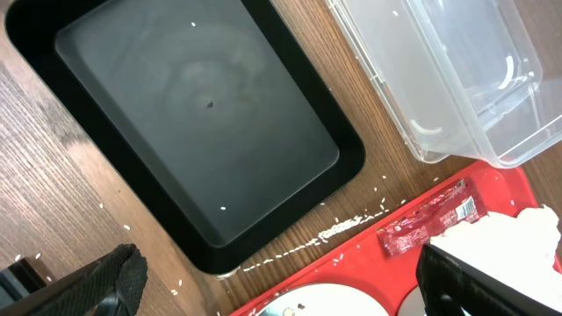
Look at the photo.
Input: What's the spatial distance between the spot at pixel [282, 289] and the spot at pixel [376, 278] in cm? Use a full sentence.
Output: The actual distance between the spot at pixel [282, 289] and the spot at pixel [376, 278] is close to 10.8 cm.
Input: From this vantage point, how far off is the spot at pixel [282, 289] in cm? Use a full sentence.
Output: The spot at pixel [282, 289] sits 30.5 cm from the camera.
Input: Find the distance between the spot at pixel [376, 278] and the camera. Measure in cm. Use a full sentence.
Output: The spot at pixel [376, 278] has a depth from the camera of 32.1 cm.
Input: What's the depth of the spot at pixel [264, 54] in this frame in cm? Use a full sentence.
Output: From the lens, the spot at pixel [264, 54] is about 28.6 cm away.
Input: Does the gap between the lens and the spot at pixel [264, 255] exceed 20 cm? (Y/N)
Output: Y
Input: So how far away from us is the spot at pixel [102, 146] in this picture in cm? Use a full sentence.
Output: In this image, the depth of the spot at pixel [102, 146] is roughly 24.1 cm.
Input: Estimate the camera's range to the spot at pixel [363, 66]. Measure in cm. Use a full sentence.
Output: From the viewpoint of this photo, the spot at pixel [363, 66] is 30.5 cm away.
